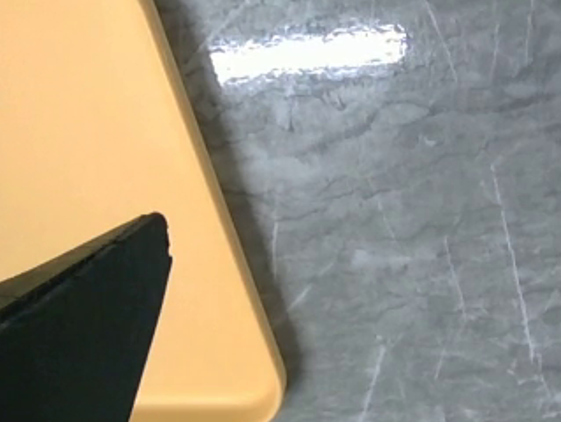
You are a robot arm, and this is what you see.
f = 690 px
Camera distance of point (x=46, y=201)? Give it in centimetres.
Approx. 29.5 cm.
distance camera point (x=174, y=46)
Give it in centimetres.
Approx. 24.2 cm.
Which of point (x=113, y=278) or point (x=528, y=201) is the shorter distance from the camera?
Point (x=113, y=278).
